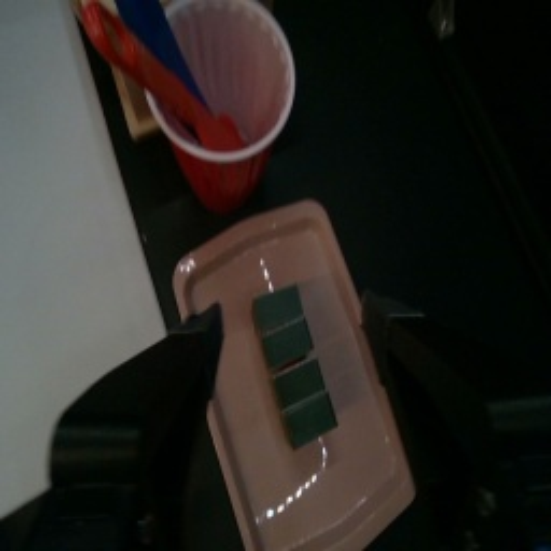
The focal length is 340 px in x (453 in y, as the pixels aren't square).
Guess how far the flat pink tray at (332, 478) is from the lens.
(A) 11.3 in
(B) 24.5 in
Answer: A
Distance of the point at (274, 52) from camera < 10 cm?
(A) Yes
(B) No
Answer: B
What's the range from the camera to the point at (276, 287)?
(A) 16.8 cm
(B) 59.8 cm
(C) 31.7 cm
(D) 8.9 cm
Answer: C
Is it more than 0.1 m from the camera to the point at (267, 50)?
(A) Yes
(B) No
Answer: A
